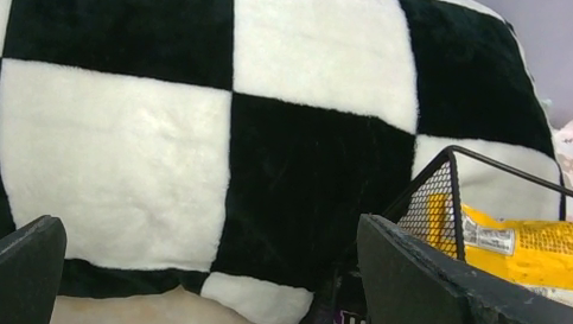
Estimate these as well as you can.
Question: What's the distance to pixel (11, 36) from the camera position?
Answer: 30.9 centimeters

Question: At what distance from the camera does pixel (489, 277) appear?
Answer: 10.5 centimeters

Question: How far from the camera would you say pixel (184, 127) is?
Answer: 33.4 centimeters

Question: Quick one: depth of pixel (144, 302)?
Answer: 42.6 centimeters

Question: depth of pixel (243, 315)
Answer: 42.2 centimeters

Question: For this image, determine the depth of pixel (114, 82).
Answer: 32.1 centimeters

Question: I want to know how far pixel (125, 44) is from the camera.
Answer: 32.9 centimeters

